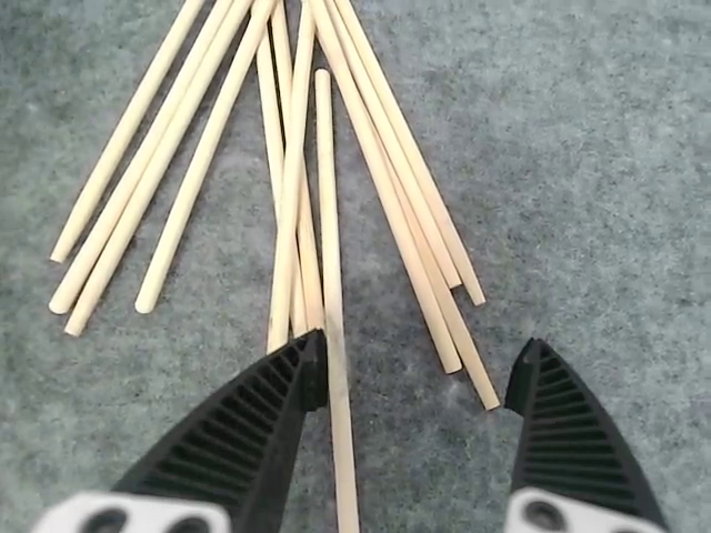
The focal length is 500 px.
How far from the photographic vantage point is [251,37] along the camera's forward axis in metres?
0.187

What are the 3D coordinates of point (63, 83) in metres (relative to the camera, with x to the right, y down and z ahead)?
(-0.105, -0.066, 0.185)

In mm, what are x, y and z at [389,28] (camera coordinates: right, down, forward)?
(15, -92, 197)

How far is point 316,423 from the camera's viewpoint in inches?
6.03

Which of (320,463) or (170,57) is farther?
(170,57)

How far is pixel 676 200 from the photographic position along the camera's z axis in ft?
0.588

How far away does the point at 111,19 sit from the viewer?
0.637 ft

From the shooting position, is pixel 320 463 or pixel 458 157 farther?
pixel 458 157

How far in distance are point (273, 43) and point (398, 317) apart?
0.113 m

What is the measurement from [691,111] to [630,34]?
3.9 cm

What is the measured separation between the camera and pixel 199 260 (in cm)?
16.7

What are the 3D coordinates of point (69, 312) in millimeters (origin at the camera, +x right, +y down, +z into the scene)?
(-89, 16, 160)

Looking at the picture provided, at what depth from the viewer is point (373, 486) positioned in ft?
0.487

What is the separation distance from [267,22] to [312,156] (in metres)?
0.060

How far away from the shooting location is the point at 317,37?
19.5cm

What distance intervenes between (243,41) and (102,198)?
0.250 ft

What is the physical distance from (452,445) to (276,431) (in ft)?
0.242

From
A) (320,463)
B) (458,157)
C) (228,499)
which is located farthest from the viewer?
(458,157)

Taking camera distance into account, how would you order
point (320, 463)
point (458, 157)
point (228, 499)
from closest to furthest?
1. point (228, 499)
2. point (320, 463)
3. point (458, 157)

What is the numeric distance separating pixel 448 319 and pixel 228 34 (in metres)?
0.131

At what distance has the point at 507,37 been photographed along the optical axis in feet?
0.649

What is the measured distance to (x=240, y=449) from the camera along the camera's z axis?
0.301ft
